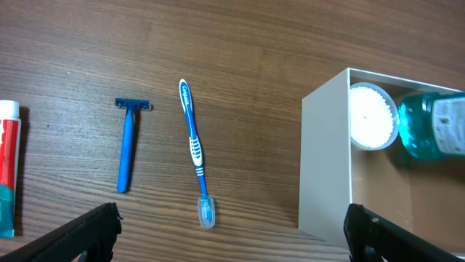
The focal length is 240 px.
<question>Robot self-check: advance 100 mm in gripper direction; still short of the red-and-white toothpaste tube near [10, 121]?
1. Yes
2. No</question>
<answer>1</answer>
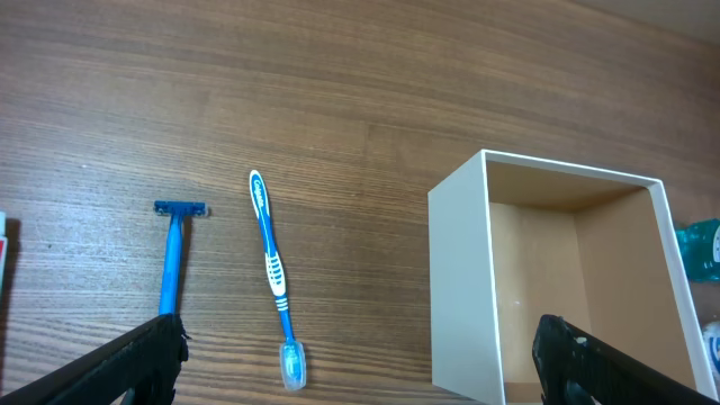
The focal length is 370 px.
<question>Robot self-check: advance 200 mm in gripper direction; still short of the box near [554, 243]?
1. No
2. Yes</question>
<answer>2</answer>
